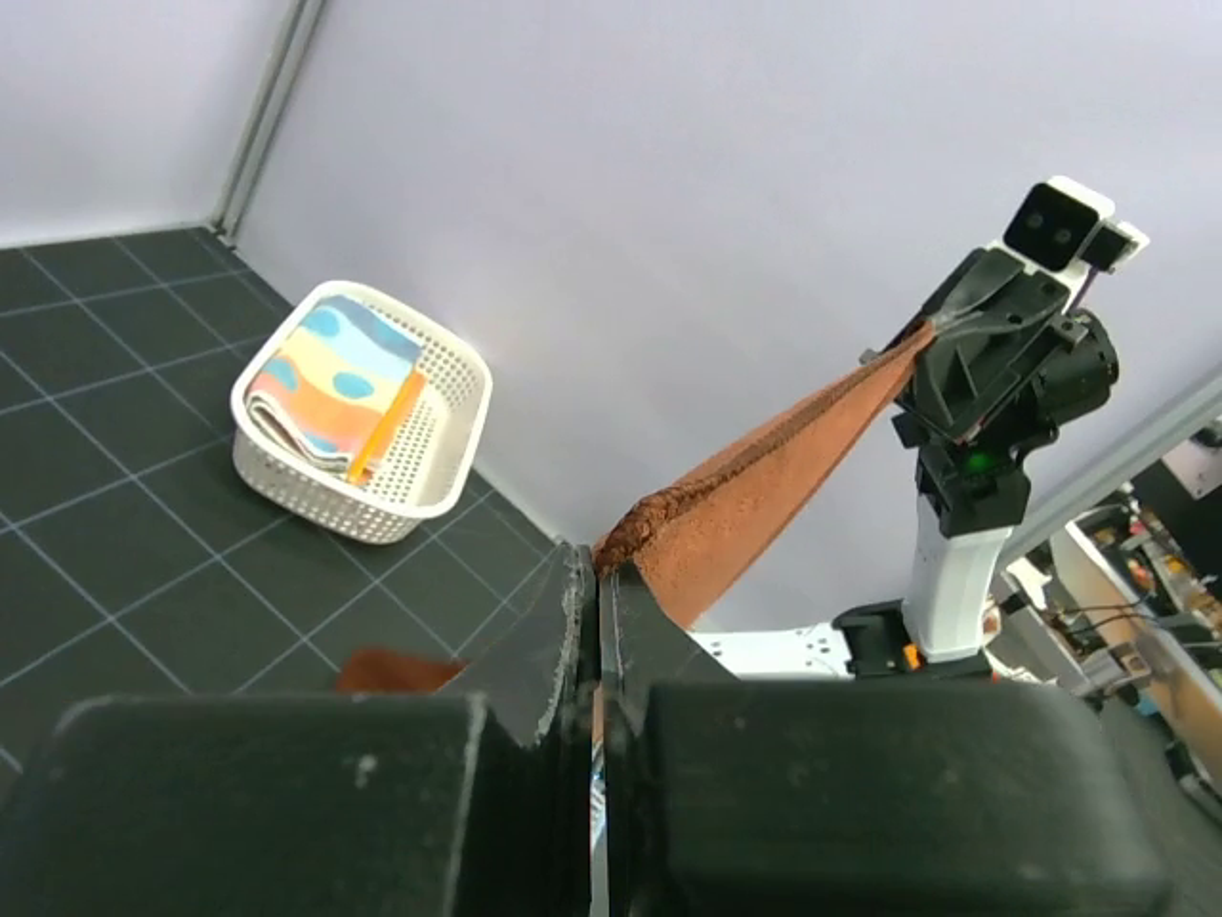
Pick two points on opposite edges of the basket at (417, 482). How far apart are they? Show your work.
Physical span ≈ 24.2 cm
Edges: (254, 356), (466, 474)
Span in pixels = √((466 - 254)² + (474 - 356)²) = 243 px
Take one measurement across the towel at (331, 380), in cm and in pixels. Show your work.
Physical span ≈ 12.3 cm
Edges: (282, 347), (382, 414)
Span in pixels = √((382 - 282)² + (414 - 347)²) = 120 px
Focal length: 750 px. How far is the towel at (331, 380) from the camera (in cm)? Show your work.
Distance from the camera = focal length × physical span / span in pixels = 750 × 12.3 / 120 = 76.9 cm
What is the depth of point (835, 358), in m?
0.841
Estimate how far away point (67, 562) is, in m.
0.588
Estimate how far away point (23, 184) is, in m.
0.758
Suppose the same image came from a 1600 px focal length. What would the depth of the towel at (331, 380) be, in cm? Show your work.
Distance from the camera = focal length × physical span / span in pixels = 1600 × 12.3 / 120 = 164.0 cm
